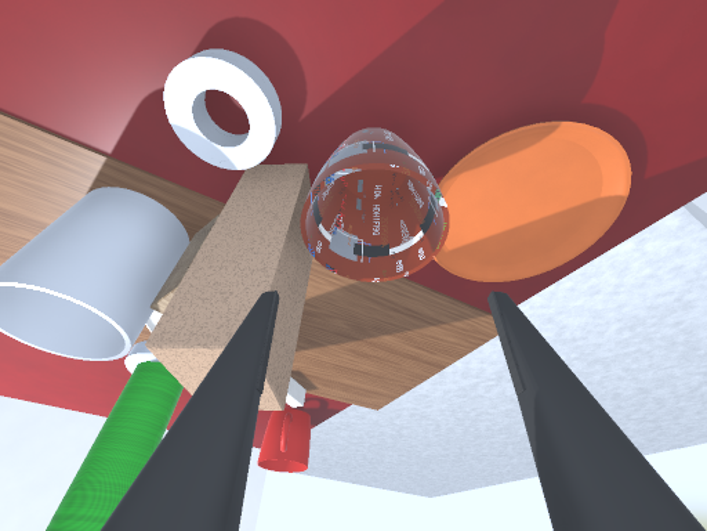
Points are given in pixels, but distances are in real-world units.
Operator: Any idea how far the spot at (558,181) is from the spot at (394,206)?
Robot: 11 cm
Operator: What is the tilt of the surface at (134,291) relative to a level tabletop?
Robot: 90 deg
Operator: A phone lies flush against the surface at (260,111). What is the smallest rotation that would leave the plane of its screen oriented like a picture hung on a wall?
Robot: 90 deg
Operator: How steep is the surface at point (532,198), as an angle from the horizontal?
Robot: 0 deg
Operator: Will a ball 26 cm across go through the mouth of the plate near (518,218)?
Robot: No
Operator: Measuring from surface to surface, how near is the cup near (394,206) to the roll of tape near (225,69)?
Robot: 3 cm
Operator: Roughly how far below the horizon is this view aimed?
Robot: 45 deg
